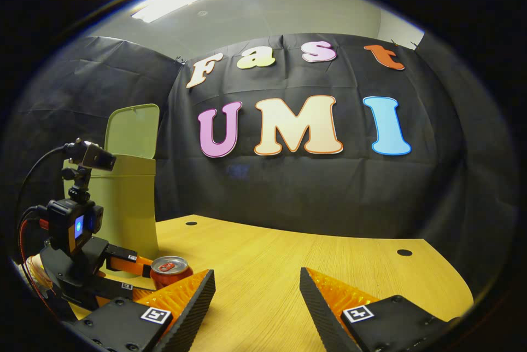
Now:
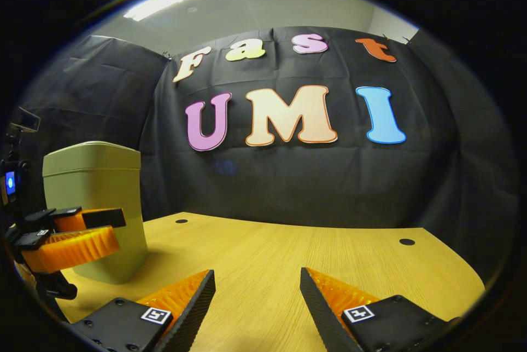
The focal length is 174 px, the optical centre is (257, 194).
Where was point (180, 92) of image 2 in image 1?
[193, 99]
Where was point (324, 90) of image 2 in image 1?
[331, 100]
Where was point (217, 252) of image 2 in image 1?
[223, 254]
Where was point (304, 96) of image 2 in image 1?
[311, 106]
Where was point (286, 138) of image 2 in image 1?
[293, 148]
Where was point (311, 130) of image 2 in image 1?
[318, 140]
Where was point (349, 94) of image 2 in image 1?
[356, 105]
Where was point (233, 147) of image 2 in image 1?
[242, 155]
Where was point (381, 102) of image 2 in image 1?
[388, 112]
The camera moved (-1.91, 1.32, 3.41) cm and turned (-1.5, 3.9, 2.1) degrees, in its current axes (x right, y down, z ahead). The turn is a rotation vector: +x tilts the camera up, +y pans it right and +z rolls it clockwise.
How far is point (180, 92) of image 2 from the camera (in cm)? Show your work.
Same point in image 1: (193, 99)
Lens distortion: too large to triangulate
Estimated depth ~ 82.0 cm
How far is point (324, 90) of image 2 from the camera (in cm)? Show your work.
Same point in image 1: (331, 100)
Lens distortion: too large to triangulate
Estimated depth ~ 52.1 cm
